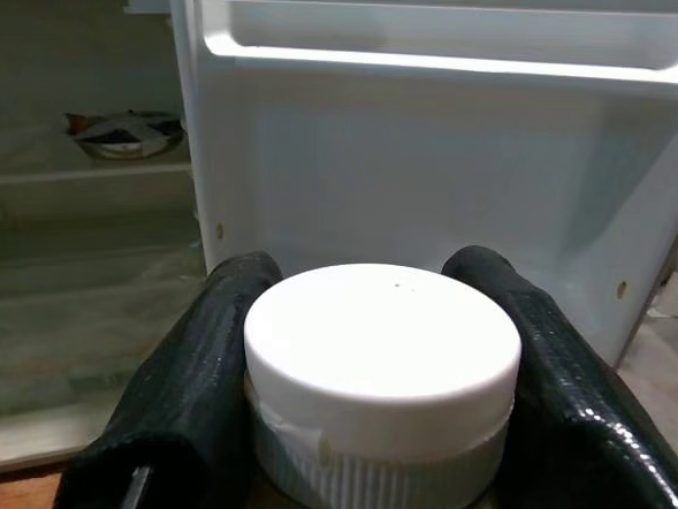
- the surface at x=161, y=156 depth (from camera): 57.8 centimeters
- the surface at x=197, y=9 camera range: 31.5 centimeters
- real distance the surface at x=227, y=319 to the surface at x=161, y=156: 56.7 centimeters
